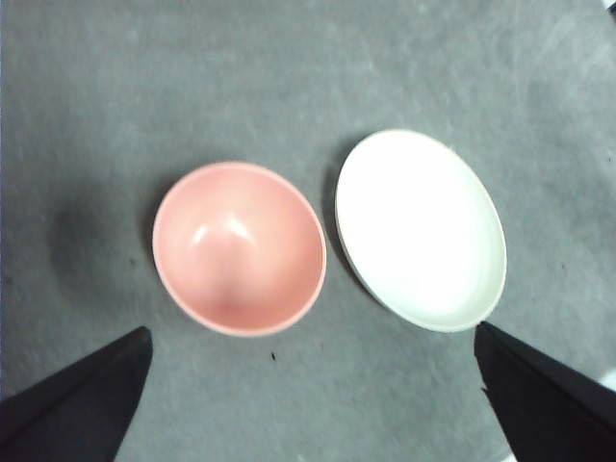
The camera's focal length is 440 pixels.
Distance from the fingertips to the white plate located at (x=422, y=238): 33.5 centimetres.
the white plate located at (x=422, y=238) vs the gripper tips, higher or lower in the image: Higher.
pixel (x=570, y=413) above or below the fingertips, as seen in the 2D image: Below.
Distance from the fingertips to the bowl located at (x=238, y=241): 23.7 centimetres.
